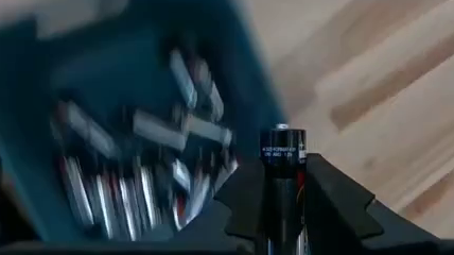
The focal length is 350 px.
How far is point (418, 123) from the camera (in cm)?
29.3
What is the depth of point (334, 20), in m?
0.27
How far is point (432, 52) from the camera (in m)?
0.29
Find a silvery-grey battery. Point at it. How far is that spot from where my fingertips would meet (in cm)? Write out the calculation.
Where the fingertips would meet: at (287, 172), depth ≈ 11.0 cm
Silvery-grey battery: at (151, 129), depth ≈ 23.7 cm
Ahead = object depth - fingertip depth = 23.7 - 11.0 = 12.7 cm
Right of the fingertips ≈ -8.2 cm
Down from the fingertips ≈ -0.7 cm
Total distance = √(ahead² + right² + down²) = √(12.7² + (-8.2)² + (-0.7)²) = 15.1 cm
